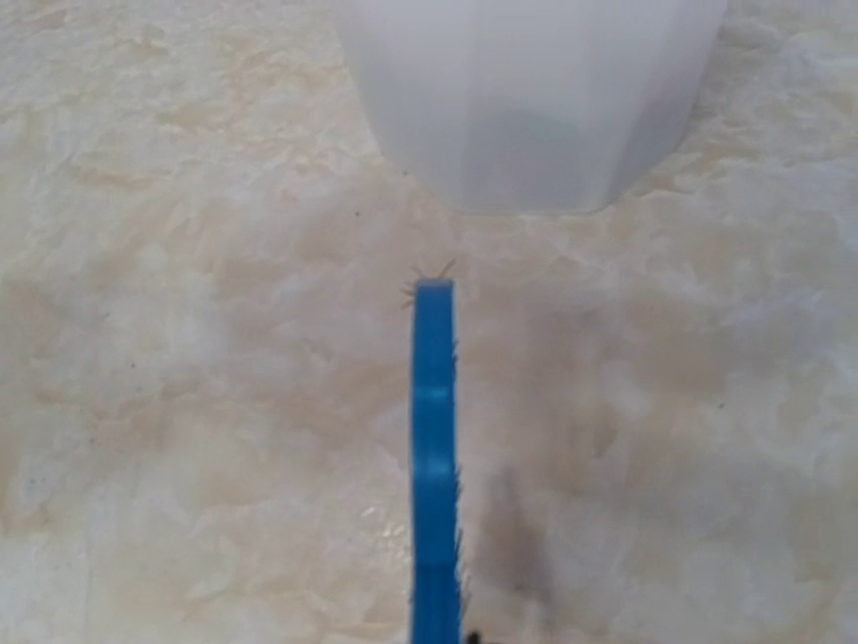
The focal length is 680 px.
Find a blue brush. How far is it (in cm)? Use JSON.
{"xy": [436, 603], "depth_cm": 11.0}
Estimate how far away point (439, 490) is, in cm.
11.3
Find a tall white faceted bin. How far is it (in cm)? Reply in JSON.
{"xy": [516, 103], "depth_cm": 24.3}
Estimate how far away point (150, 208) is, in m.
0.342
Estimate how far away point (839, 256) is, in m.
0.281
